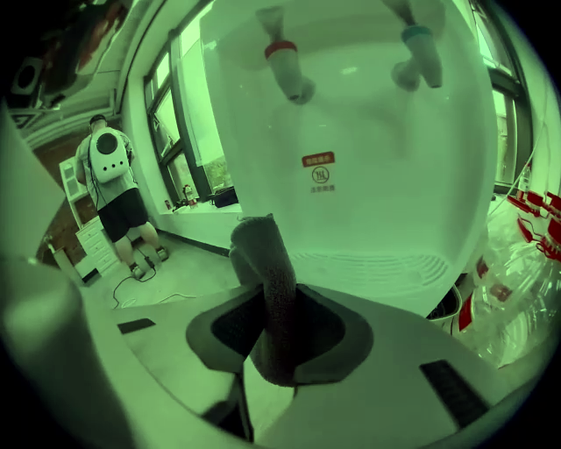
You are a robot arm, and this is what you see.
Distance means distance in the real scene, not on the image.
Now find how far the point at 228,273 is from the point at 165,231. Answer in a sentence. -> distance from the point at 165,231 to the point at 228,273 is roughly 178.8 centimeters
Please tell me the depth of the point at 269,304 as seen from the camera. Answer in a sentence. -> The depth of the point at 269,304 is 8.9 centimeters.
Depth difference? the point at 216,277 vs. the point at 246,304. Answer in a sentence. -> How much farther the point at 216,277 is than the point at 246,304 from the camera: 76.3 centimeters.
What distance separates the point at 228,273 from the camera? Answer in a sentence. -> The point at 228,273 sits 85.9 centimeters from the camera.
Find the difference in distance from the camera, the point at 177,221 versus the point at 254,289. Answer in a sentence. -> From the camera, the point at 177,221 is more distant than the point at 254,289 by 116.5 centimeters.
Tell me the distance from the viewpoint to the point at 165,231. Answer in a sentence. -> From the viewpoint of this photo, the point at 165,231 is 176.1 centimeters away.
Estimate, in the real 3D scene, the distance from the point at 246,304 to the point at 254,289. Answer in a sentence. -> Between the point at 246,304 and the point at 254,289, the distance is 1.5 centimeters.
